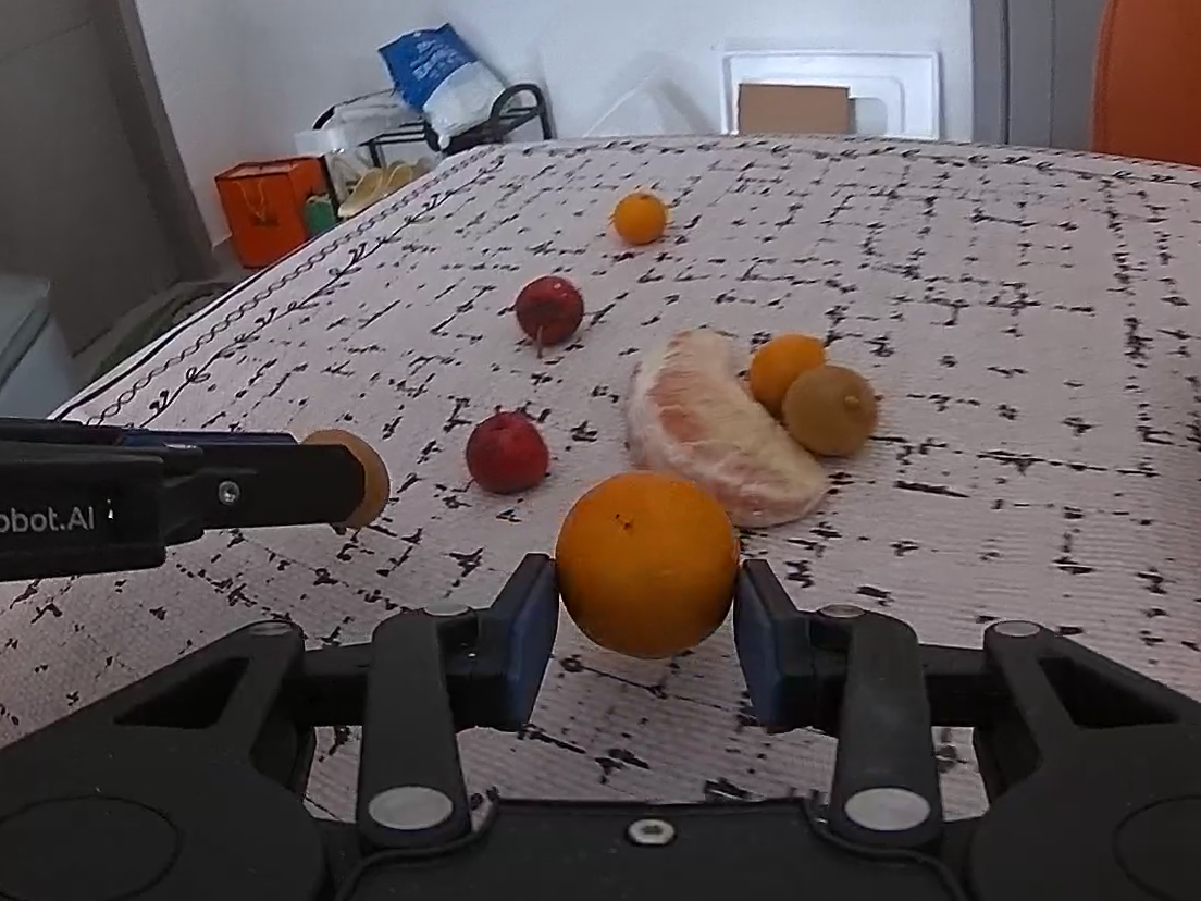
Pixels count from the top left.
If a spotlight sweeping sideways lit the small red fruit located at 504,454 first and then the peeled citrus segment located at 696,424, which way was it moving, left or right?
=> right
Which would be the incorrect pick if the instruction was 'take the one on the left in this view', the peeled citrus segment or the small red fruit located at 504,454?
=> the peeled citrus segment
